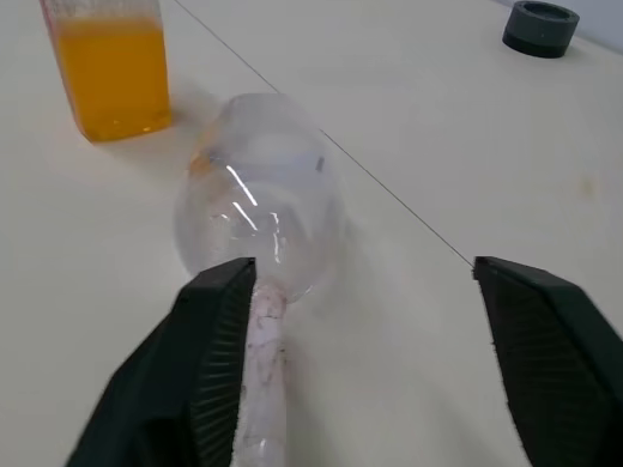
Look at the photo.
Input: what is distance of the surface at (x=598, y=50) to the camera
(a) 0.25 meters
(b) 0.35 meters
(c) 0.49 meters
Output: c
Input: Could you estimate how far the surface at (x=488, y=286) is from the camera?
(a) 0.18 meters
(b) 0.05 meters
(c) 0.09 meters
(d) 0.03 meters
Output: c
Input: What's the range from the camera to the surface at (x=213, y=356)?
(a) 0.11 meters
(b) 0.07 meters
Output: b
Input: What's the spatial distance between the surface at (x=488, y=286) and the surface at (x=213, y=356)?
(a) 0.03 meters
(b) 0.06 meters
(c) 0.01 meters
(d) 0.02 meters
Output: b
Input: What's the depth to the surface at (x=280, y=428)?
(a) 0.24 meters
(b) 0.39 meters
(c) 0.09 meters
(d) 0.14 meters
Output: d
Input: Straight-line distance, the surface at (x=310, y=428) to the surface at (x=191, y=359)?
(a) 0.07 meters
(b) 0.11 meters
Output: b
Input: Are the camera and the surface at (x=191, y=359) separated by more than 0.1 meters?
(a) No
(b) Yes
Output: a
